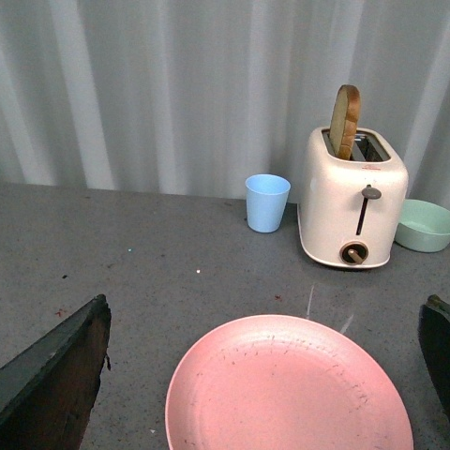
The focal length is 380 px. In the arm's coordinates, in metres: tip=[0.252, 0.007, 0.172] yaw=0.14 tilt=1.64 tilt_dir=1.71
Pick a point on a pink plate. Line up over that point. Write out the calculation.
Pink plate: pixel (286, 390)
Spot straight below the gripper: below the image
Error right in the image ~ 0.059 m
Error up in the image ~ 0.198 m
Image right, in the arm's axes = (cos(yaw), sin(yaw)) = (cos(0.14), sin(0.14)) = (0.990, 0.140)
Image up, in the arm's axes = (-sin(yaw), cos(yaw)) = (-0.140, 0.990)
Move = error right * image right + error up * image up = 0.059 * (0.990, 0.140) + 0.198 * (-0.140, 0.990) = (0.031, 0.204) m
New position = tip + move = (0.252, 0.007) + (0.031, 0.204) = (0.283, 0.211) m
Distance to move = sqrt(0.031**2 + 0.204**2) = 0.206 m
Lined up to begin with (within 0.02 m)? 0.206 >= 0.02, so no
